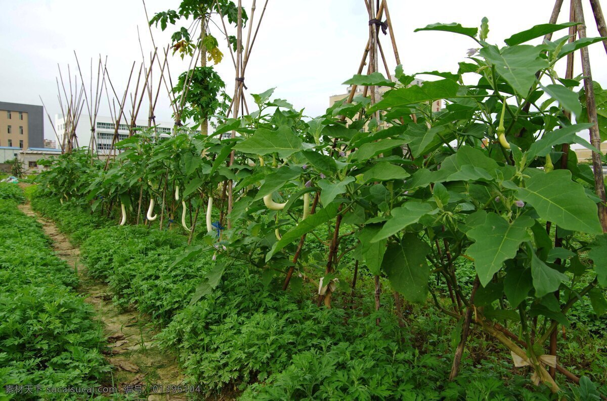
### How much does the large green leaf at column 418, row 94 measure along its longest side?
Roughly 0.26 meters

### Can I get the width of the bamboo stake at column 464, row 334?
Roughly 0.02 meters

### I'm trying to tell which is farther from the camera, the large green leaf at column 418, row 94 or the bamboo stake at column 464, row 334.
The bamboo stake

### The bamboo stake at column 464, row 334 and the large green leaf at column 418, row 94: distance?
Roughly 0.80 meters

